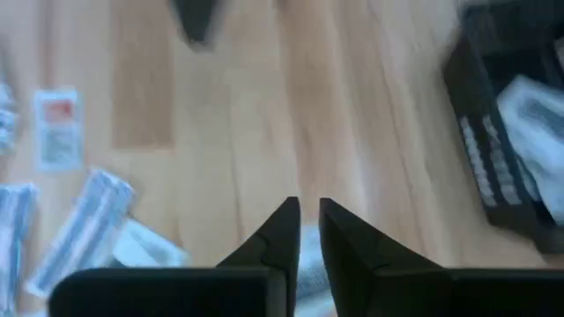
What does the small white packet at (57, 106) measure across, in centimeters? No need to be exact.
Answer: 3 centimeters
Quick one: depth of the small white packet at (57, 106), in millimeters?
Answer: 211 millimeters
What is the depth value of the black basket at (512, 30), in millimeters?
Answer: 198 millimeters
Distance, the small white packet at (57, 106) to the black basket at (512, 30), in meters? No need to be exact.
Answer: 0.33 meters
